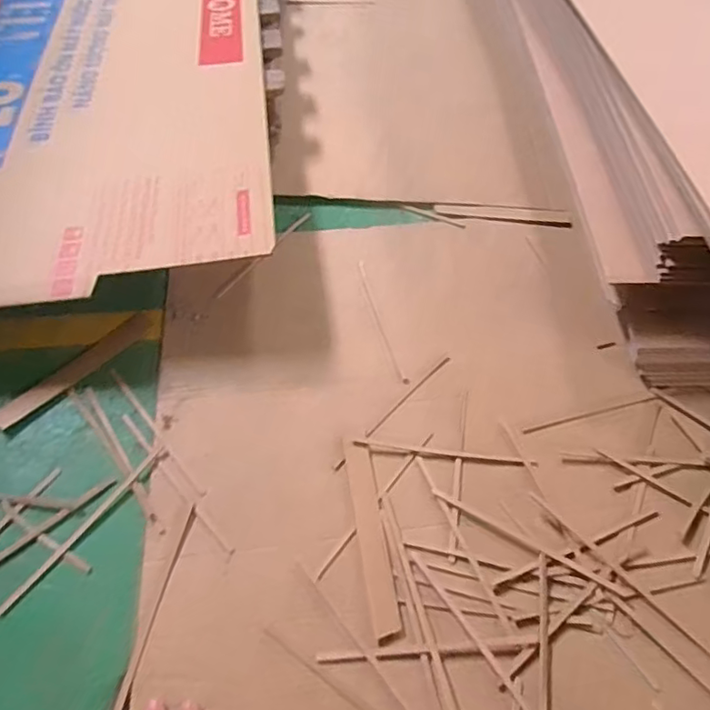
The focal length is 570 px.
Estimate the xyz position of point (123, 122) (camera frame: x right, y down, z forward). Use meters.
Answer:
(-0.417, -0.420, 0.990)

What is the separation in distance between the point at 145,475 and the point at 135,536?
0.072 meters

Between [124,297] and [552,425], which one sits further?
[124,297]

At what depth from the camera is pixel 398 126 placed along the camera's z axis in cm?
118.0

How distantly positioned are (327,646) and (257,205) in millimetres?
567

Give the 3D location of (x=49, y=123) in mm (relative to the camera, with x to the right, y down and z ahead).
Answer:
(-544, -413, 978)

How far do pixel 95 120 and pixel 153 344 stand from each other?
18.85 inches

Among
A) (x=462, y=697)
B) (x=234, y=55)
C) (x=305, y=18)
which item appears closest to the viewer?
(x=462, y=697)

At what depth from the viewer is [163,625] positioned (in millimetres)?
645

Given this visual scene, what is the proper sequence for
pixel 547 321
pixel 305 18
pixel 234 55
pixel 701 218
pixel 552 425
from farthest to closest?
pixel 305 18, pixel 234 55, pixel 547 321, pixel 552 425, pixel 701 218

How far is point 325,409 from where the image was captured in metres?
0.782

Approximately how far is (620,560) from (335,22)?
55.19 inches

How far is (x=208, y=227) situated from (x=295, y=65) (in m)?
0.700

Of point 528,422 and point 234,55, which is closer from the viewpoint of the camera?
point 528,422

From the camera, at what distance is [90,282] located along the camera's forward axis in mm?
756

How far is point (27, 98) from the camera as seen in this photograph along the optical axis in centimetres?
100.2

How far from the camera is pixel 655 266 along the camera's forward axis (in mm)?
737

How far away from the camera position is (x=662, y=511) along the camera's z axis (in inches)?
28.35

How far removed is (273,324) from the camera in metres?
0.863

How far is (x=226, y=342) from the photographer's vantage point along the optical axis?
843mm

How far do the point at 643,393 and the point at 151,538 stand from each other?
0.675m

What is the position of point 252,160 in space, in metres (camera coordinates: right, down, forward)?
(-0.164, -0.311, 0.882)

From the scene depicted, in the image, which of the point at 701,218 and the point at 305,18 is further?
the point at 305,18
